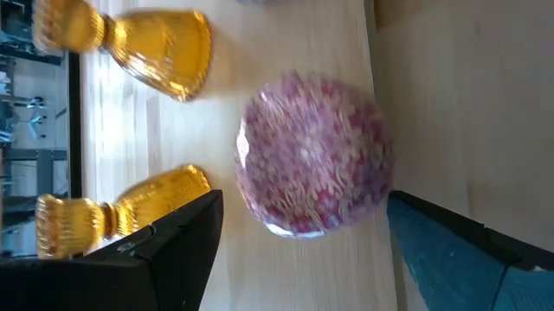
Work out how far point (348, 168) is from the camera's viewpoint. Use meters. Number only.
0.09

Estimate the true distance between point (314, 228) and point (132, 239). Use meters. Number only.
0.06

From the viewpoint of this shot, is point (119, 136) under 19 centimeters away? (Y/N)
N

